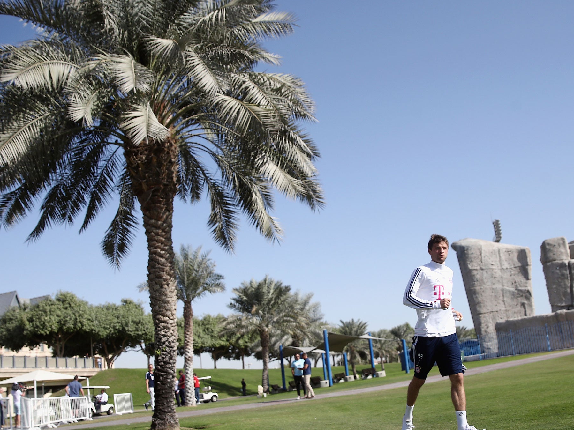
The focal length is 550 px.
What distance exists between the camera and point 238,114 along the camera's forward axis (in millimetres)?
11319

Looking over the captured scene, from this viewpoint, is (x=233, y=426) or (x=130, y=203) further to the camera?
(x=130, y=203)

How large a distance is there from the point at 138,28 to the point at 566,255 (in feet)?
97.1

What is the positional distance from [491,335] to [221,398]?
65.5 ft

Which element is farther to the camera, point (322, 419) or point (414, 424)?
point (322, 419)

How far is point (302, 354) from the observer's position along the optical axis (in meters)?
21.3

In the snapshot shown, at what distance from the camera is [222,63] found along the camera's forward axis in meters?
12.6

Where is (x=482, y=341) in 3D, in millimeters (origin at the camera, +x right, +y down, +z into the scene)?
(12037, 7832, 34149)

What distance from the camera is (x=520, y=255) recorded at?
35.0m

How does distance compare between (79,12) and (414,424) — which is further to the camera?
(79,12)

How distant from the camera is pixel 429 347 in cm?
524

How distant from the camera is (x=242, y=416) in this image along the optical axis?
1370 centimetres

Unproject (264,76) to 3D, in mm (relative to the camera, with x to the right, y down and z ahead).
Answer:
(-521, -3189, 12672)

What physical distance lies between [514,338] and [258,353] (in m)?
38.2

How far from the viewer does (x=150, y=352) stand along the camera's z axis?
2489 inches

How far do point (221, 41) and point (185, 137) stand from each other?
2.42 m

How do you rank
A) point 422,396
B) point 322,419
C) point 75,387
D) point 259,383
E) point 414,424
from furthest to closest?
1. point 259,383
2. point 75,387
3. point 422,396
4. point 322,419
5. point 414,424

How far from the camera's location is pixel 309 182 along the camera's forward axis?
549 inches

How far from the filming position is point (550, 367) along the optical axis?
52.5 ft

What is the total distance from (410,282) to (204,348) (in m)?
69.8

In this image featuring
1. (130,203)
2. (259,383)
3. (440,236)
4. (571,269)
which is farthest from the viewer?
(259,383)

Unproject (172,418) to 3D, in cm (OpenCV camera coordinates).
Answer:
(-238, 425, 1136)

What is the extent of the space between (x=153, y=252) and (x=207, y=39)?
4882 mm
